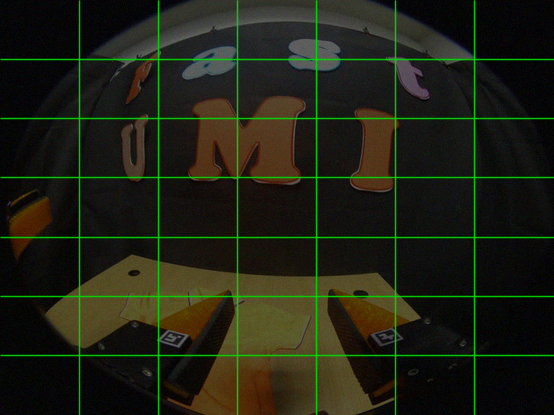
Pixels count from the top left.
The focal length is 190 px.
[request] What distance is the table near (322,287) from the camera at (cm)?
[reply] 53.6 cm.
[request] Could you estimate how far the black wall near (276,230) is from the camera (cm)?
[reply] 57.7 cm.
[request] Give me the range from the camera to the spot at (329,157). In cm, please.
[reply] 50.4 cm.
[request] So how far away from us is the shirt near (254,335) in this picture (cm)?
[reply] 31.9 cm.
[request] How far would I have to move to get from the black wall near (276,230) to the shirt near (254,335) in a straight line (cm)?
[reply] 35.7 cm.
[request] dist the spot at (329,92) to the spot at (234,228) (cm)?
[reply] 57.6 cm.
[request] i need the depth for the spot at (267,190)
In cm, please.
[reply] 54.0 cm.
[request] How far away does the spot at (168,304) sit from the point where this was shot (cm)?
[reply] 36.7 cm.
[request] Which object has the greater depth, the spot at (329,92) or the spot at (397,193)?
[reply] The spot at (397,193).
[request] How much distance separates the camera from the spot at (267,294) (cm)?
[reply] 50.2 cm.
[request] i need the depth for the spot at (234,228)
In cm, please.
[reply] 58.3 cm.
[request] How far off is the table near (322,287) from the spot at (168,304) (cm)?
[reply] 46.9 cm.
